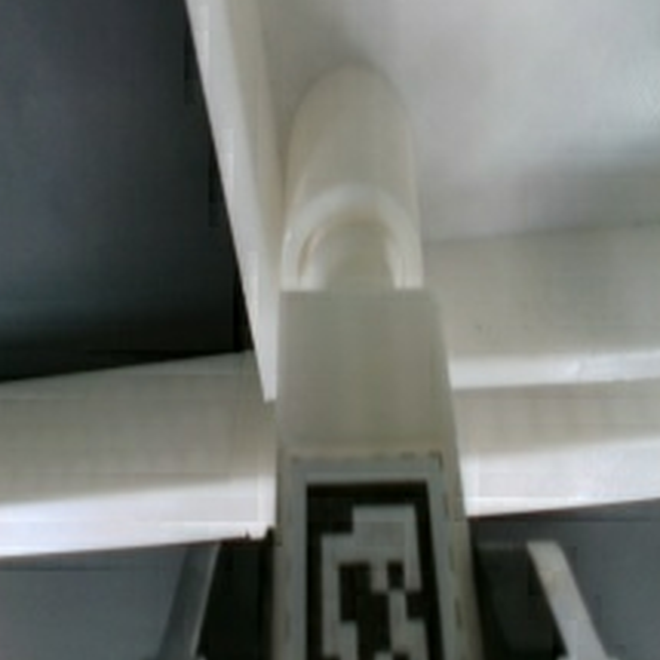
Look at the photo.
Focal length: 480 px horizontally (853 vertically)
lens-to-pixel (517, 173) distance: 13.0 centimeters
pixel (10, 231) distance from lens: 14.8 centimeters
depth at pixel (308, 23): 11.3 centimeters
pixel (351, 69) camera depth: 11.5 centimeters
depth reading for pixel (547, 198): 13.3 centimeters
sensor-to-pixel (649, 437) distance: 13.9 centimeters
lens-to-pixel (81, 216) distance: 14.5 centimeters
